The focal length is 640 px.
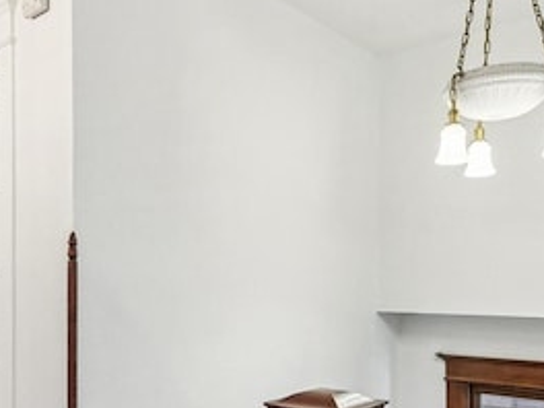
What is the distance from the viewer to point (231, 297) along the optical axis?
9.31 ft

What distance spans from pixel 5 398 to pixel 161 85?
136cm

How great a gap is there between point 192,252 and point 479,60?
2.25 meters

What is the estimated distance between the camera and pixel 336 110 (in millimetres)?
3826

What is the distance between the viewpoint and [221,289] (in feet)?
9.11

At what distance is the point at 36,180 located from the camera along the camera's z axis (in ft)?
7.49

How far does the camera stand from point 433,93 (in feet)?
13.5

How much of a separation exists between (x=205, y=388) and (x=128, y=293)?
607 mm

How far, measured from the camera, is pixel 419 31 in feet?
13.0

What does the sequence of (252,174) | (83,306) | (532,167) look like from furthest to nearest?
(532,167)
(252,174)
(83,306)

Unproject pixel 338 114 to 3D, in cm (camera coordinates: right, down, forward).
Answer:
(36, -49, 385)

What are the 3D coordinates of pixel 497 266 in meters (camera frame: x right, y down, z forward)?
(1.26, 0.38, 3.81)

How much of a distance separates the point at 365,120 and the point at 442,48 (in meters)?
0.58

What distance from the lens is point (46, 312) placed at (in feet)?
7.12

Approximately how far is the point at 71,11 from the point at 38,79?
0.91 feet

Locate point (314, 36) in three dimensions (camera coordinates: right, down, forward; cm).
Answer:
(21, -88, 365)

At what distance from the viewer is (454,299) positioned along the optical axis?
154 inches

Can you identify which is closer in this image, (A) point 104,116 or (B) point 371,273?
(A) point 104,116

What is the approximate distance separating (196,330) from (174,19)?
127cm

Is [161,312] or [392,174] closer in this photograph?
[161,312]

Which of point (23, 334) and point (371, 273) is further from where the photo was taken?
point (371, 273)

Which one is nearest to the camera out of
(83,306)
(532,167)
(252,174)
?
(83,306)

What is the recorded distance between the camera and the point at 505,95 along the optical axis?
252 cm
